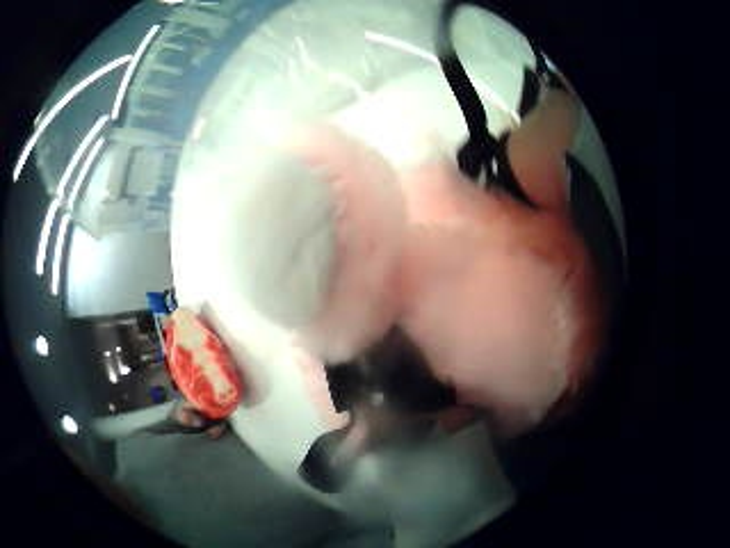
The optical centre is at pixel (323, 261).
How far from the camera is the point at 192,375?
0.12 metres

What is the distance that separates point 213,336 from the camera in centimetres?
17.7

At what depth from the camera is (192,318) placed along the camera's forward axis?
18.7 cm
